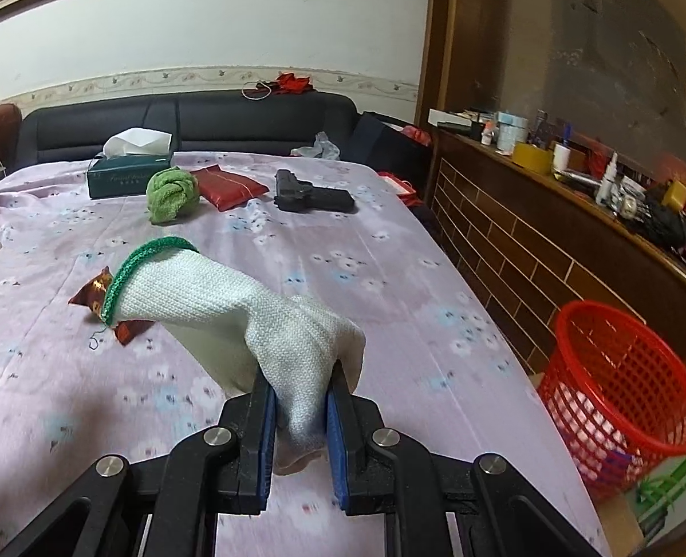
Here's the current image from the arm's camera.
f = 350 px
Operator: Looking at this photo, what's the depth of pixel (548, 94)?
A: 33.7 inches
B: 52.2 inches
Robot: A
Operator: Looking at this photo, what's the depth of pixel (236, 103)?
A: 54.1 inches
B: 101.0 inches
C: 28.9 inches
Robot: A
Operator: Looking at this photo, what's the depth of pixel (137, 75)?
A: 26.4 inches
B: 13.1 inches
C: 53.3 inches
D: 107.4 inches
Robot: C
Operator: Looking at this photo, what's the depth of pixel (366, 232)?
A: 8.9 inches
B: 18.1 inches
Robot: B
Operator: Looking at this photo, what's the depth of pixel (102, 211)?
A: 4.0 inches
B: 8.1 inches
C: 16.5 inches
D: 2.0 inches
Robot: C
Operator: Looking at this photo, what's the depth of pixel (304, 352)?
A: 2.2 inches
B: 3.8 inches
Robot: B
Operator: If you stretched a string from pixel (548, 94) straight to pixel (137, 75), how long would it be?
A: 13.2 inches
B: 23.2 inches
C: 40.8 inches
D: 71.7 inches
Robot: D
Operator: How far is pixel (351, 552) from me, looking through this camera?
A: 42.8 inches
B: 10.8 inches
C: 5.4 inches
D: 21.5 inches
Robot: C
